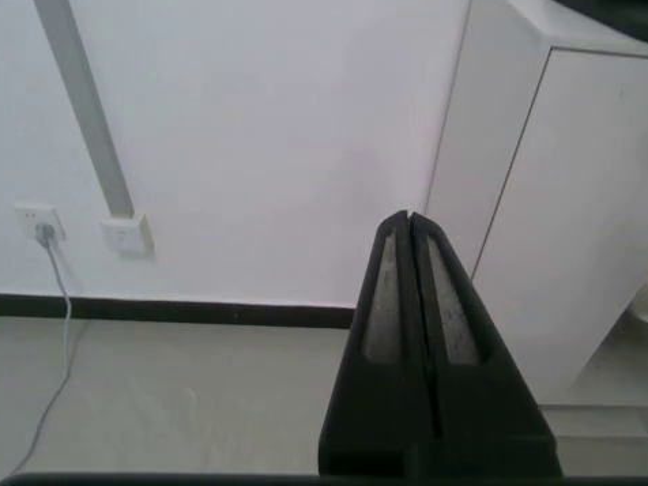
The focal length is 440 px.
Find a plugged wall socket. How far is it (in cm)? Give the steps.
Pixel: (124, 232)
Opposite edges: (105, 240), (148, 232)
Size in pixels = √((148 - 105)² + (240 - 232)²) = 44 px
Real size ≈ 8.6 cm
Distance = focal length × real size / size in pixels = 440 × 8.6 / 44 = 86.0 cm
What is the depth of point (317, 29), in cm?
69.5
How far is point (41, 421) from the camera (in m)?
0.885
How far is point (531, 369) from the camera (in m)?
0.815
